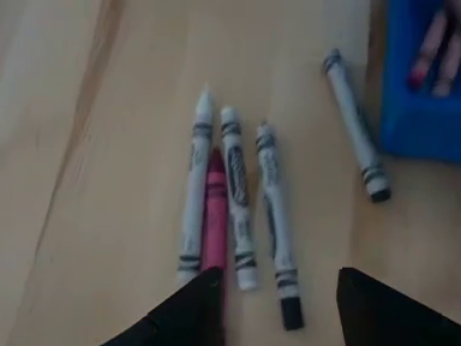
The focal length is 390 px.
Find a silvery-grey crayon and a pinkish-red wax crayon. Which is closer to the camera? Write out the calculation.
Silvery-grey crayon: at (287, 281), depth ≈ 15.3 cm
Pinkish-red wax crayon: at (433, 36), depth ≈ 18.5 cm
Compare the depths: 15.3 < 18.5
Answer: silvery-grey crayon
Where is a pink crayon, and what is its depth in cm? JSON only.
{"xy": [215, 214], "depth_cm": 16.3}
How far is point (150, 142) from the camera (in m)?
0.180
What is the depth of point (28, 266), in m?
0.164
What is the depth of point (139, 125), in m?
0.183
